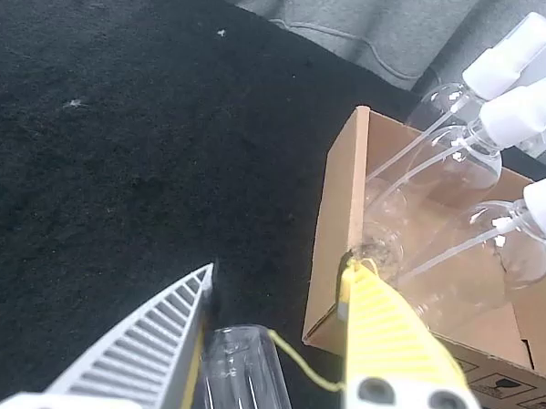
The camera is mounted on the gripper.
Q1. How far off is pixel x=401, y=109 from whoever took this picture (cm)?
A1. It's roughly 42.5 cm from the lens.

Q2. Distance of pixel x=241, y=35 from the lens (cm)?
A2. The camera is 41.0 cm from pixel x=241, y=35.

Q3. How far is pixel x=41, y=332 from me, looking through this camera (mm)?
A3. Somewhere near 186 mm.

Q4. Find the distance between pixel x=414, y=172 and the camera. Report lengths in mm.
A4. About 236 mm from the camera.

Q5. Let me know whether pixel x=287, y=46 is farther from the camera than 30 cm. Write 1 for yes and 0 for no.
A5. 1

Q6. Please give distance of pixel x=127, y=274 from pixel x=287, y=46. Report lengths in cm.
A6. roughly 30.6 cm

